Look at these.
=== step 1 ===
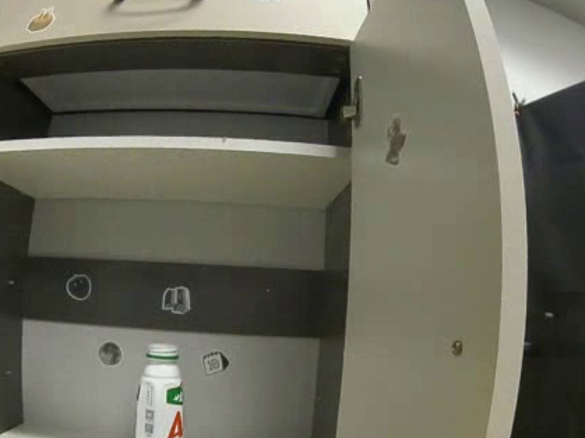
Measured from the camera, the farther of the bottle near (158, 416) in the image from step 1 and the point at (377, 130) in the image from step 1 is the bottle near (158, 416) in the image from step 1.
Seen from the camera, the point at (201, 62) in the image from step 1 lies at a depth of five hundred sixty millimetres.
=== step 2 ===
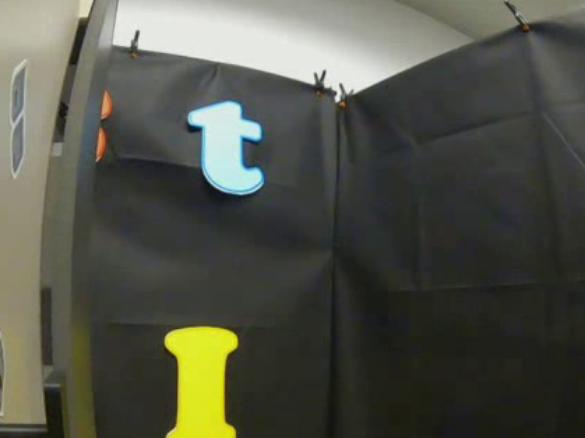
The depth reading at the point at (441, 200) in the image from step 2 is nine hundred seventy-four millimetres.
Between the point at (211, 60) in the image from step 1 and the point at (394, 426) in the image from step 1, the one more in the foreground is the point at (394, 426) in the image from step 1.
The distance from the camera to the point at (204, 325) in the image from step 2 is nine hundred eighty-seven millimetres.
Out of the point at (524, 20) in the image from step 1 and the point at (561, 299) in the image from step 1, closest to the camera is the point at (561, 299) in the image from step 1.
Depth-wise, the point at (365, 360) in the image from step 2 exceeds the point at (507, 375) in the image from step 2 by two hundred ninety millimetres.
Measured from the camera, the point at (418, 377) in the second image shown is nine hundred nineteen millimetres away.
